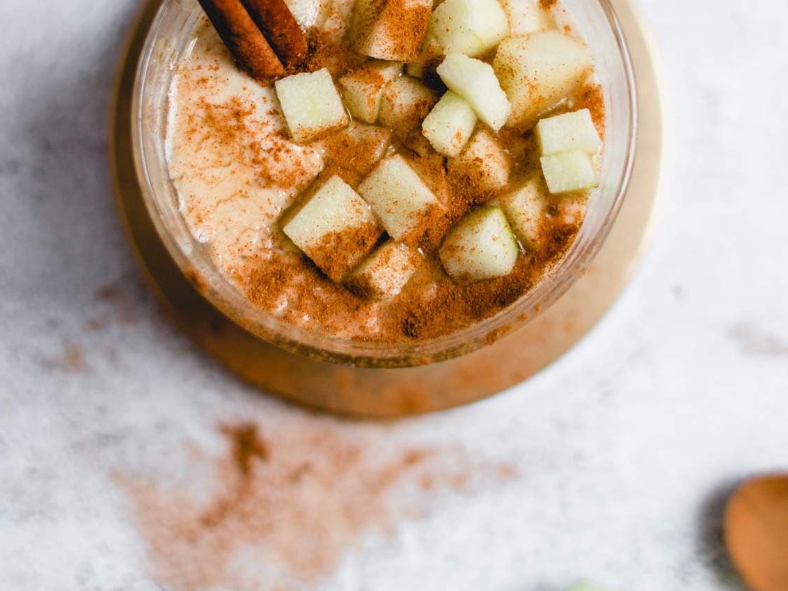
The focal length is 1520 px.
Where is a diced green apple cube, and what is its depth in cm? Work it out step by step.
Pixel: (333, 227)
Edge pixels: (333, 280), (335, 177)
Size in the image = sqrt((335 - 333)^2 + (280 - 177)^2) = 103 px
Real size: about 1.7 cm
Depth = focal length * real size / size in the image = 1520 * 1.7 / 103 = 25.1 cm
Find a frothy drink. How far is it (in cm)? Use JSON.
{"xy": [392, 136], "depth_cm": 25.3}
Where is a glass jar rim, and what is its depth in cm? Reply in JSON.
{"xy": [482, 326], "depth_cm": 24.7}
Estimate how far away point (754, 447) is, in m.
0.278
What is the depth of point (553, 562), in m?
0.275
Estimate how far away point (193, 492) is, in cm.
27.7
